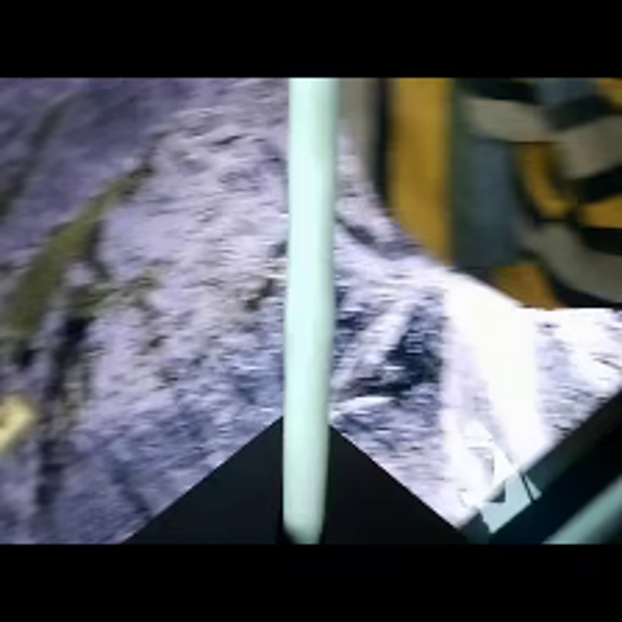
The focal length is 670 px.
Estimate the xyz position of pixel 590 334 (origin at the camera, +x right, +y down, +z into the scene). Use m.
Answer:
(0.161, 0.007, 0.357)

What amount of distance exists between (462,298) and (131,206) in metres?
0.221

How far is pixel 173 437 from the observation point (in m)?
0.413

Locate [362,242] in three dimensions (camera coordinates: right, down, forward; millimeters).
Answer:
(43, -48, 401)

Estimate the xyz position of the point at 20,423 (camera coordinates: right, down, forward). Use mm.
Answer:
(-177, 67, 438)

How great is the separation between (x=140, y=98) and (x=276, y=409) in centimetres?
23.0

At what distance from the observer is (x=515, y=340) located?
14.48 inches

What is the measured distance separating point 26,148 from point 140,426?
21.2cm

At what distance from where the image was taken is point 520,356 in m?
0.366

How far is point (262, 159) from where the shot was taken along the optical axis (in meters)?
0.425

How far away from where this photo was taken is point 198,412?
1.348 ft

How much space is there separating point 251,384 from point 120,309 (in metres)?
0.102

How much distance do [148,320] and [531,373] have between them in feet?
0.765

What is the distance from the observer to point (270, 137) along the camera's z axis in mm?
427

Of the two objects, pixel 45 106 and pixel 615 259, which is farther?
pixel 45 106

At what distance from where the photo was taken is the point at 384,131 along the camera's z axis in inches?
15.80

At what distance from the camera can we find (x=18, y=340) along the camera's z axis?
1.466 feet

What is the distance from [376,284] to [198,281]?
11.2 cm

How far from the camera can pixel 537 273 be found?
14.15 inches
